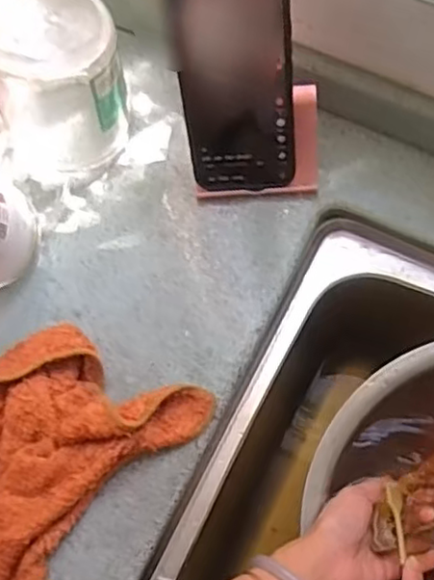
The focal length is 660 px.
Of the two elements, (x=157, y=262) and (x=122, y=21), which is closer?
(x=157, y=262)

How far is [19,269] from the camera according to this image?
0.523 metres

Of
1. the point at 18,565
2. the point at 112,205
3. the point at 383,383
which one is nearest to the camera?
the point at 18,565

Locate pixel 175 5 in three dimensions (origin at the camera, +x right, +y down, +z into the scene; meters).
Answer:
(-0.024, -0.176, 0.458)

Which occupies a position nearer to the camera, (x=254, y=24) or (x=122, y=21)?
(x=254, y=24)

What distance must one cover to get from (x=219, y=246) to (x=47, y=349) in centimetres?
15.3

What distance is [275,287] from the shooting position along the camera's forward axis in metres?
0.519

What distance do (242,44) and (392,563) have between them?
1.263ft

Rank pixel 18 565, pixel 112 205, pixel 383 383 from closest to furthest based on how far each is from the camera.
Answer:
pixel 18 565 < pixel 383 383 < pixel 112 205

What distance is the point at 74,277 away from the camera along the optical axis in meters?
0.541

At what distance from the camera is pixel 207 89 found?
0.490 meters

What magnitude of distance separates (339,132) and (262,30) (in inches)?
4.74

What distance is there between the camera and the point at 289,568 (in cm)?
42.9

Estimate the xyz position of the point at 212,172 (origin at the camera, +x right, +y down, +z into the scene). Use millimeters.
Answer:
(-2, -87, 531)

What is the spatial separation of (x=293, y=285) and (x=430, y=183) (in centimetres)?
13.7

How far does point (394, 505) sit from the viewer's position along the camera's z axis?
0.489m

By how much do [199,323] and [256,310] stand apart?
45mm

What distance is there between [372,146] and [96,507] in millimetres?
355

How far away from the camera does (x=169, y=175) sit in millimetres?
563

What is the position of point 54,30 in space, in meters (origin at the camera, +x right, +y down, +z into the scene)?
(-0.109, -0.174, 0.506)

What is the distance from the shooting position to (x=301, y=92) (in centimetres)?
50.0

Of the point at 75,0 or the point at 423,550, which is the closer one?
the point at 423,550

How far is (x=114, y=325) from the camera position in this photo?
1.717 feet
